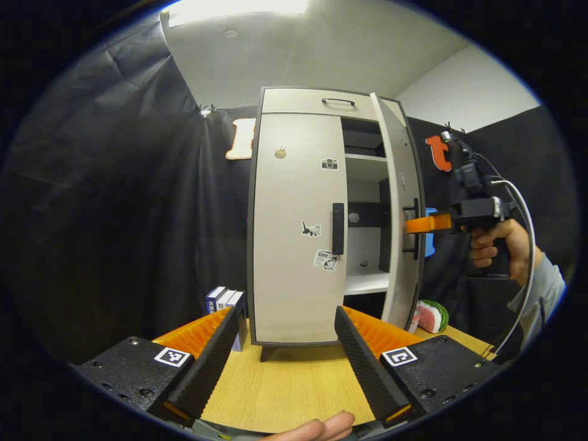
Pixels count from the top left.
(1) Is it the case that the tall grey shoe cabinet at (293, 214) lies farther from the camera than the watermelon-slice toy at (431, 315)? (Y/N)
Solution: N
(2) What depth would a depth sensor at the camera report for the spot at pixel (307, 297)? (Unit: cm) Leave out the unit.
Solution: 50.4
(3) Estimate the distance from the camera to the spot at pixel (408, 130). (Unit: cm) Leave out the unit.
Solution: 52.5
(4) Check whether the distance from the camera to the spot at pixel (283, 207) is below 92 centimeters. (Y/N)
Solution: Y
